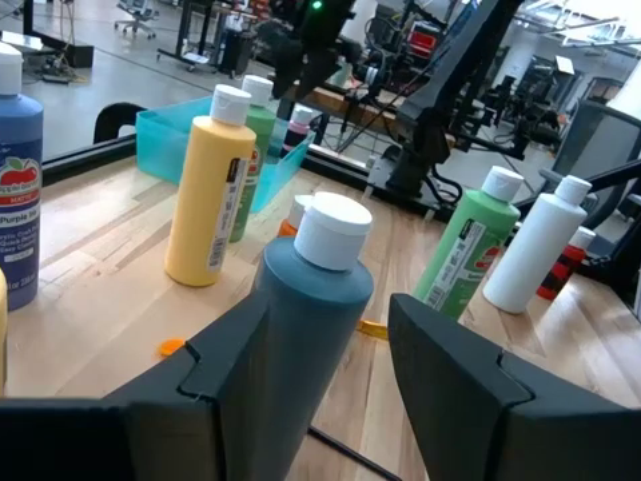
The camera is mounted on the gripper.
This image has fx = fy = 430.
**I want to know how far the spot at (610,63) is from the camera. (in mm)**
3581

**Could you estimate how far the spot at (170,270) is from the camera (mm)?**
385

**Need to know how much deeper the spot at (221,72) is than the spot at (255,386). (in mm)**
4166

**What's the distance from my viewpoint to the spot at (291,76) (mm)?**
528

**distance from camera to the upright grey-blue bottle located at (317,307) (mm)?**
169

